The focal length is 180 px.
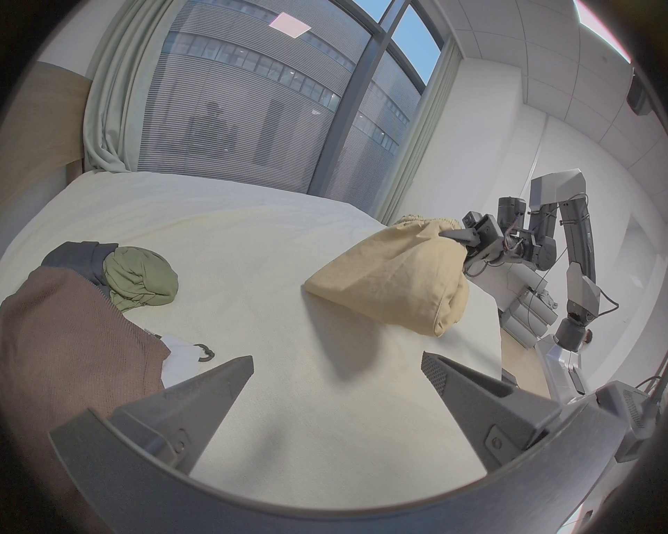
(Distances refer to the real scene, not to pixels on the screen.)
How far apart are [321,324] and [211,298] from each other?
18.1 cm

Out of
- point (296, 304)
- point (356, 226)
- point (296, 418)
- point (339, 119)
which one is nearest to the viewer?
point (296, 418)

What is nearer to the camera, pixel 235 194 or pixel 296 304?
pixel 296 304

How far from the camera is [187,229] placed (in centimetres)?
34.7

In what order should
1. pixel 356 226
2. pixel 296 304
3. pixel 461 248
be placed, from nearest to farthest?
pixel 461 248 → pixel 296 304 → pixel 356 226

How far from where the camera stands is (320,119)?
115.8 centimetres

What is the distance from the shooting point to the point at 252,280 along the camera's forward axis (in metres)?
0.312

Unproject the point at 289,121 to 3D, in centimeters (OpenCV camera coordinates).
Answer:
(-31.1, -103.4, 104.1)

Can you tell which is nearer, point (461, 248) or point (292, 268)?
point (461, 248)

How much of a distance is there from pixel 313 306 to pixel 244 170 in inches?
47.17

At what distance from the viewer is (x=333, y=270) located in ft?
1.063

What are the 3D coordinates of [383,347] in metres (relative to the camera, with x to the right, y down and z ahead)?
(0.087, 0.140, 0.294)

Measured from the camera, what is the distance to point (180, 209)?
40.6 cm

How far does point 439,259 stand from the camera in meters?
0.201

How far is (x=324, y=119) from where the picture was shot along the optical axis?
46.12 inches

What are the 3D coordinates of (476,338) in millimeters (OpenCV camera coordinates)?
(426, 210, 429)

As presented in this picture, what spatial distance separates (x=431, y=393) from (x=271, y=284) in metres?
0.338

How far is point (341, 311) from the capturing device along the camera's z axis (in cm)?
33.6

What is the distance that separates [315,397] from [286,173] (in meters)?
1.461

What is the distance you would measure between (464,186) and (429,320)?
6.972 feet

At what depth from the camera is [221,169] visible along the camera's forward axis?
958 millimetres

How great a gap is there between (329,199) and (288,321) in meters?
1.337

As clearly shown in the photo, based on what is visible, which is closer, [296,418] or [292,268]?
[296,418]
